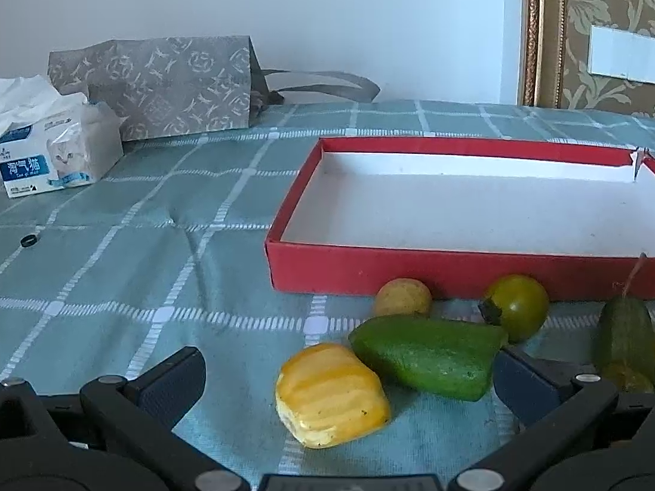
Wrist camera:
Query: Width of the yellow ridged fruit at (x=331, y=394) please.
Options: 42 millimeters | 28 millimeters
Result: 42 millimeters
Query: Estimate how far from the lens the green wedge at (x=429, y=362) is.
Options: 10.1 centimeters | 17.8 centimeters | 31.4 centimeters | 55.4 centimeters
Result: 17.8 centimeters
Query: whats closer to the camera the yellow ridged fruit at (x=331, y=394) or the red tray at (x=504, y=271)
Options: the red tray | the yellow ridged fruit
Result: the yellow ridged fruit
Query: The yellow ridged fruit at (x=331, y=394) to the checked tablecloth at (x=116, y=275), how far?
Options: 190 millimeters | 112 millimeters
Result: 190 millimeters
